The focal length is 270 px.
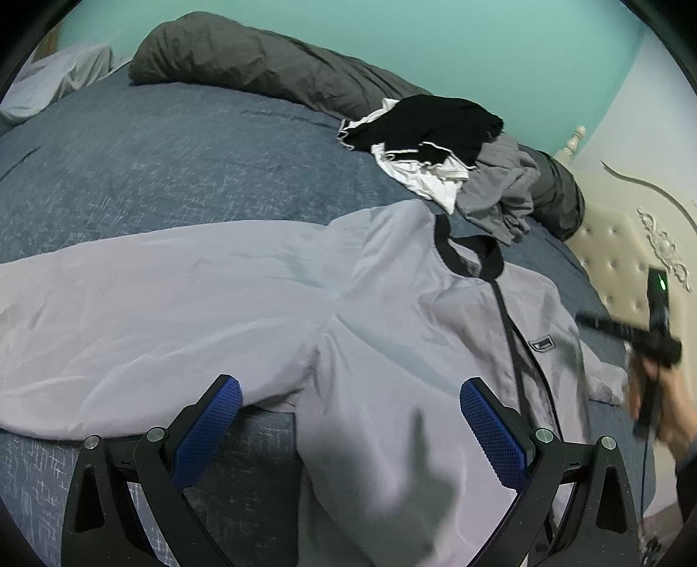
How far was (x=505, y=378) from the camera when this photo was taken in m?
0.226

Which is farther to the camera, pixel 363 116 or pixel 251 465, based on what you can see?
pixel 363 116

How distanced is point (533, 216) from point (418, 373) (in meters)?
1.056

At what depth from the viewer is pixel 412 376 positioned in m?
0.167

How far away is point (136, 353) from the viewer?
11.1 cm

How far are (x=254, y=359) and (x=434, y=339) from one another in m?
0.161

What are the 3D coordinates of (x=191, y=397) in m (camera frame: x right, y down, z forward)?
(-0.077, 0.049, 0.109)

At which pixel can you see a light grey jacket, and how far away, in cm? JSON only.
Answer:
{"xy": [392, 340], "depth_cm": 18.9}

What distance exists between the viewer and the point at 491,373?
234 mm

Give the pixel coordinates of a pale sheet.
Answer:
[57,83]

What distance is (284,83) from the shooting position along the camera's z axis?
20.33 inches

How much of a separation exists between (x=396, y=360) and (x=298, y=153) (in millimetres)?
377

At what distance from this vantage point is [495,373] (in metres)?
0.232

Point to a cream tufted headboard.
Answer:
(619, 244)

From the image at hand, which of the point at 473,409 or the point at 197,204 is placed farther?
the point at 197,204

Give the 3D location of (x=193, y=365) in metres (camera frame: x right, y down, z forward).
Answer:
(-0.081, 0.035, 0.119)

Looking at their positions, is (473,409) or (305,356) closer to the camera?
(473,409)

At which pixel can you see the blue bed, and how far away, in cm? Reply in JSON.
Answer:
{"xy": [174, 166], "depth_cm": 26.0}

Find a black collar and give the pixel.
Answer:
[468,257]

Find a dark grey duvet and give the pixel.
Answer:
(262, 66)

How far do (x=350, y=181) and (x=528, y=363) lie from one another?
14.51 inches

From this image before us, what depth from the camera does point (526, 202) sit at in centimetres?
58.3

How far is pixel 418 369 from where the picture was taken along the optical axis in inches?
7.01
